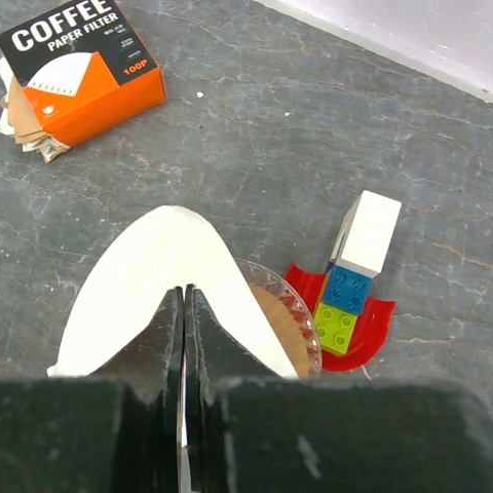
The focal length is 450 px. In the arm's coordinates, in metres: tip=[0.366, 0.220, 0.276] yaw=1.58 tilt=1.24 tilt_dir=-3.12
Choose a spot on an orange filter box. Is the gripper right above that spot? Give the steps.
Orange filter box: pixel (81, 62)
Going straight down, the gripper lands at: (200, 368)
Offset right in the picture ≈ -0.116 m
Offset up in the picture ≈ 0.295 m
Picture right, in the arm's axes = (cos(yaw), sin(yaw)) = (cos(1.58), sin(1.58)) = (-0.009, 1.000)
Picture up, in the arm's axes = (-sin(yaw), cos(yaw)) = (-1.000, -0.009)
Move = offset right × picture right + offset up × picture up = -0.116 × (-0.009, 1.000) + 0.295 × (-1.000, -0.009) = (-0.294, -0.119) m
Goal = tip + move = (0.366, 0.220) + (-0.294, -0.119) = (0.072, 0.101) m
Length of the move = √((-0.294)² + (-0.119)²) = 0.317 m
Lined up (within 0.02 m)? 0.317 ≥ 0.02, so no
